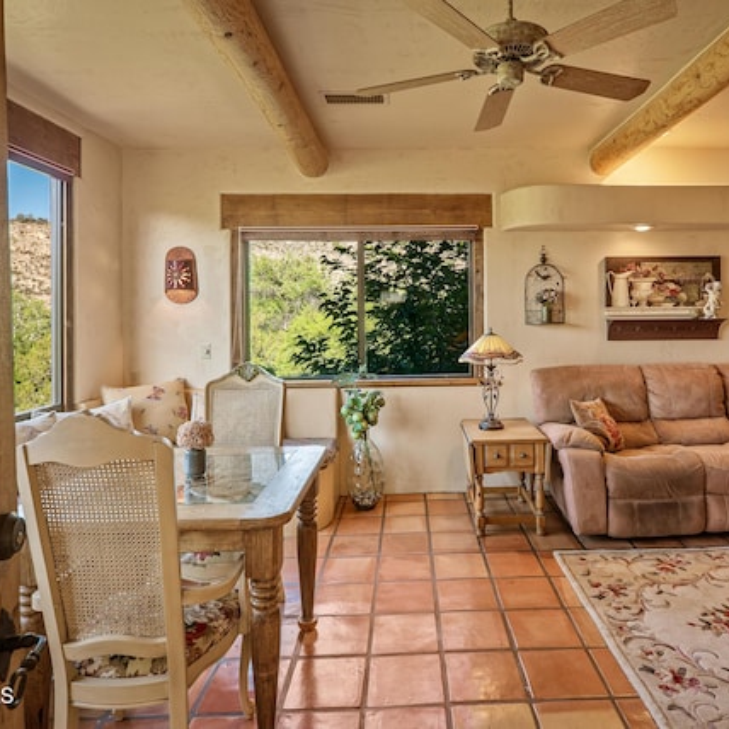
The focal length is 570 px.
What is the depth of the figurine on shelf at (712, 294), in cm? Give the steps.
Endpoints: (711, 276), (708, 319)
True span ≈ 33.6 cm
Span in pixels = √((711 − 708)² + (319 − 276)²) = 43 px
Distance = focal length × true span ÷ span in pixels = 570 × 33.6 ÷ 43 = 445.4 cm
